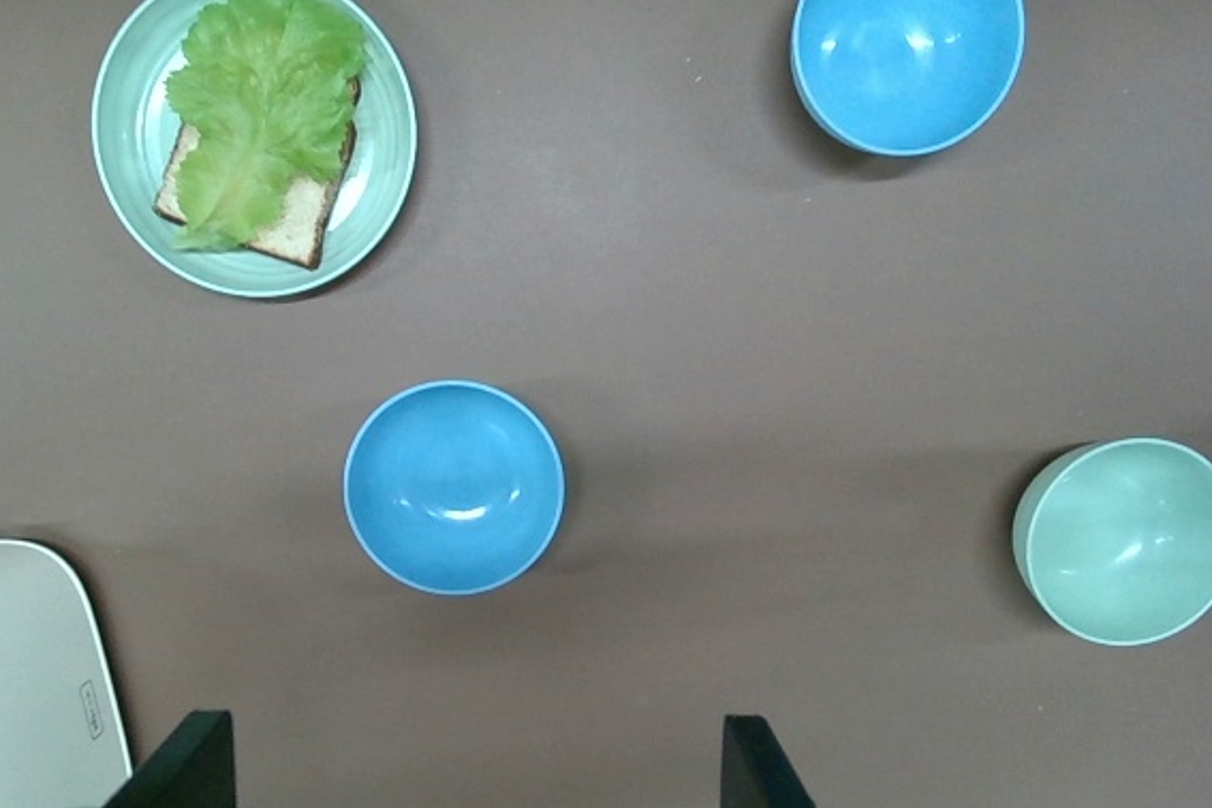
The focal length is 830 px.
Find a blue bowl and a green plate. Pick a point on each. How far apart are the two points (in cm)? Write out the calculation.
Blue bowl: at (909, 24), depth: about 51.3 cm
Green plate: at (135, 122), depth: about 51.9 cm
Offset in the image plane: about 48.9 cm
Depth offset = 51.9 - 51.3 = 0.6 cm
Distance = sqrt(offset in the image plane^2 + depth offset^2) = sqrt(48.9^2 + 0.6^2) = 48.9 cm
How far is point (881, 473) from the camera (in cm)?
56.1
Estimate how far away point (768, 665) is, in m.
0.577
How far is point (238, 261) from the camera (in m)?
0.532
